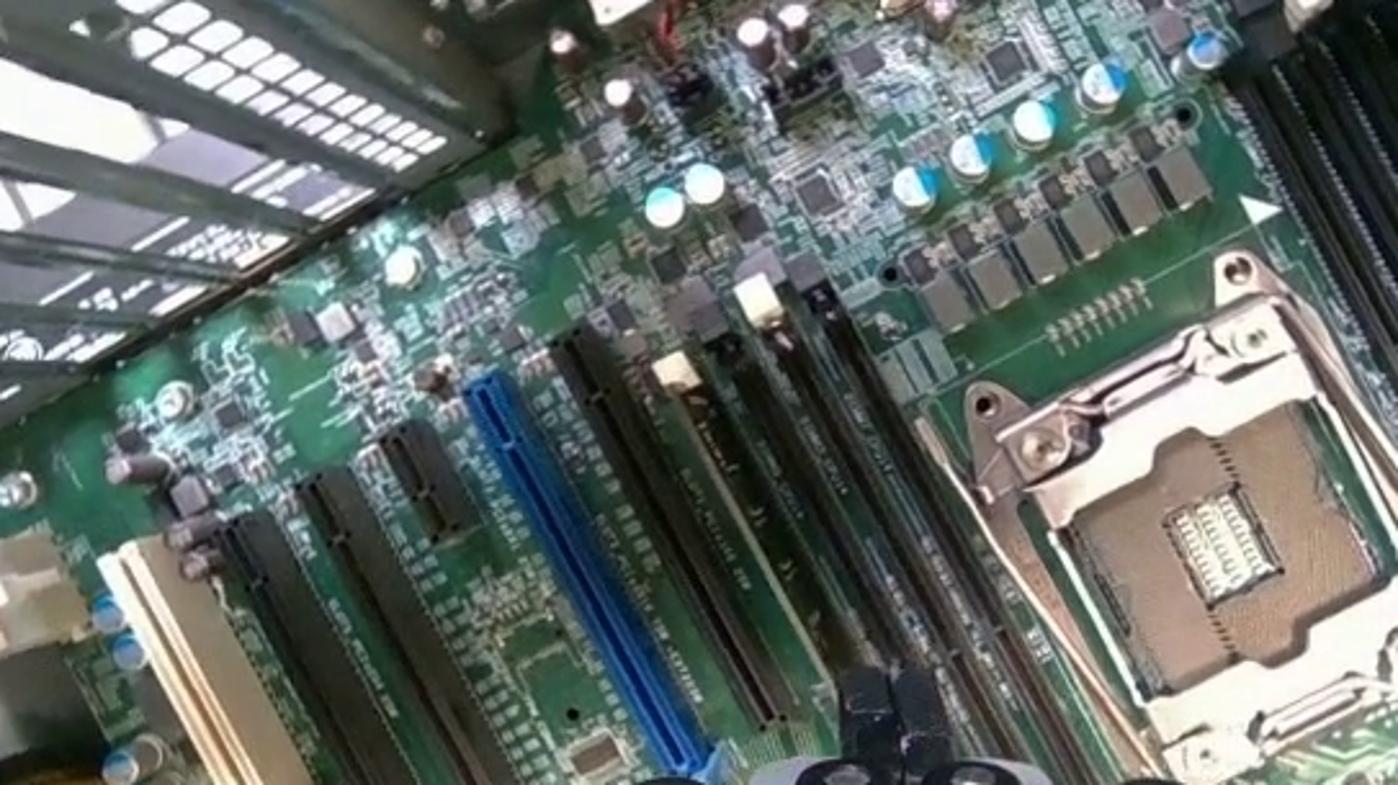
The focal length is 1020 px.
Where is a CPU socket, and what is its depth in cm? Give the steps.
Pixel: (1211, 541)
Endpoints: (1087, 634), (1386, 438)
Apparent size = √((1386 − 1087)² + (634 − 438)²) = 358 px
True size ≈ 7.1 cm
Distance = focal length × true size / apparent size = 1020 × 7.1 / 358 = 20.2 cm
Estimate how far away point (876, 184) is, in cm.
20.5
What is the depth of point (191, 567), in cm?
20.4
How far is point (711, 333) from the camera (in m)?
0.189
